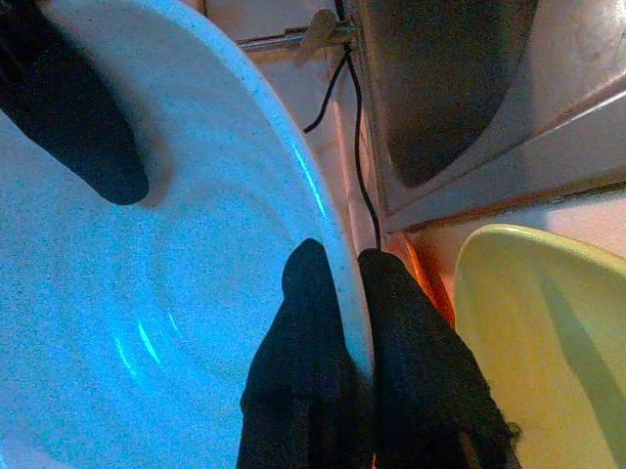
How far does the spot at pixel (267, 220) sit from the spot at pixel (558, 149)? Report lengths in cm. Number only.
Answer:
8.9
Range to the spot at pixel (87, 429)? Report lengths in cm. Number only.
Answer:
15.2
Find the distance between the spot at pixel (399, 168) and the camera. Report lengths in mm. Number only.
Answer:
417
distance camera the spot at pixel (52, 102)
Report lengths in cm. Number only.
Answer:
10.6
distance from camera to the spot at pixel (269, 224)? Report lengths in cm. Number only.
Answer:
11.9
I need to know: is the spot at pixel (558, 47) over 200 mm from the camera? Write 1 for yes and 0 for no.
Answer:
0
